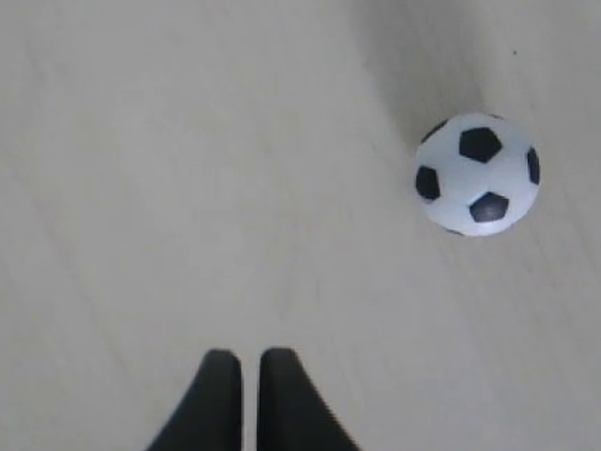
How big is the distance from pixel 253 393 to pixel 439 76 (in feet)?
0.48

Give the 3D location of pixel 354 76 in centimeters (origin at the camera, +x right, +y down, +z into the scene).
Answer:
(1.7, -4.7, 21.9)

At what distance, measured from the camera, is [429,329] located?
228 mm

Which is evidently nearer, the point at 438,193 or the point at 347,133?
the point at 438,193

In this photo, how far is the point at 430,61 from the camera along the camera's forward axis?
21.7 centimetres

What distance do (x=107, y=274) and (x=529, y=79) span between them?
0.15 meters

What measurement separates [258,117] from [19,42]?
0.08m

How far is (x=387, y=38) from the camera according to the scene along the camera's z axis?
217 millimetres

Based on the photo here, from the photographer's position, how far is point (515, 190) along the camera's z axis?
0.621 feet

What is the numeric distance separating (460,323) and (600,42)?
0.09 meters

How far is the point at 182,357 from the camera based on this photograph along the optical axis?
0.23 m

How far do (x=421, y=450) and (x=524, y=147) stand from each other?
0.11m

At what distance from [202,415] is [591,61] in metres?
0.17

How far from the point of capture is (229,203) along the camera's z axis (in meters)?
0.23

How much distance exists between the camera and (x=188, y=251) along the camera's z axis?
23.0 cm

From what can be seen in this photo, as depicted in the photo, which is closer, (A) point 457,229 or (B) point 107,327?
(A) point 457,229

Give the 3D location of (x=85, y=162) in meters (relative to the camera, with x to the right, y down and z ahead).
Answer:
(-0.072, -0.021, 0.228)

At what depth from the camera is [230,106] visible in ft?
0.73

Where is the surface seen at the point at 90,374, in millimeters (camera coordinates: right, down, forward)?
(-72, 52, 238)

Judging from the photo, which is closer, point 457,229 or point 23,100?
point 457,229

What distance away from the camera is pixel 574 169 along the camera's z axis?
0.22 meters
